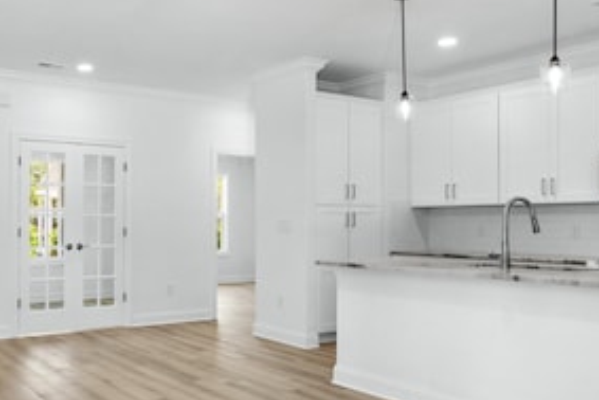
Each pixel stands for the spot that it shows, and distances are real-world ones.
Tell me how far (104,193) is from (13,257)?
49.1 inches

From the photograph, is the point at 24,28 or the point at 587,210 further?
the point at 587,210

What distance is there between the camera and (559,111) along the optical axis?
5.70 metres

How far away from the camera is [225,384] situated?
14.4 ft

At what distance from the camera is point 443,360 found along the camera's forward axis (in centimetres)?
394

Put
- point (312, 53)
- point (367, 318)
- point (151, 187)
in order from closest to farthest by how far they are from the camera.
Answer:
point (367, 318)
point (312, 53)
point (151, 187)

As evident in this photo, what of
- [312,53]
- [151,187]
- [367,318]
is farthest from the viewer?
[151,187]

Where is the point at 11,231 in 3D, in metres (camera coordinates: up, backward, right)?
(-0.32, -5.85, -2.95)

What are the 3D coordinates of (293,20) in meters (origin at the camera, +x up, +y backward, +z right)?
(1.39, -4.88, -0.09)

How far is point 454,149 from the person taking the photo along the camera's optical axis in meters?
6.42

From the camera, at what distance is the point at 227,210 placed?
38.8 feet

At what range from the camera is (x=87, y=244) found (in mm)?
6438

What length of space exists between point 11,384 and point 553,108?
494 centimetres

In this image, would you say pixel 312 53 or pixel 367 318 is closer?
pixel 367 318

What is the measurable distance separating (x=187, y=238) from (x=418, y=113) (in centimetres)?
290

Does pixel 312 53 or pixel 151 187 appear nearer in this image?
pixel 312 53

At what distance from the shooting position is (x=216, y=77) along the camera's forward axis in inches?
259

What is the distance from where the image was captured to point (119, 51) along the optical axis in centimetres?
546

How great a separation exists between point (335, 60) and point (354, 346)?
115 inches

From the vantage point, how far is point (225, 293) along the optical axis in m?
10.2

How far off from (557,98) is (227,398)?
150 inches

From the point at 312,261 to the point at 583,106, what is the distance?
255cm

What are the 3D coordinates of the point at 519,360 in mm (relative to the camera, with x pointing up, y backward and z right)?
(-883, -3616, 1156)
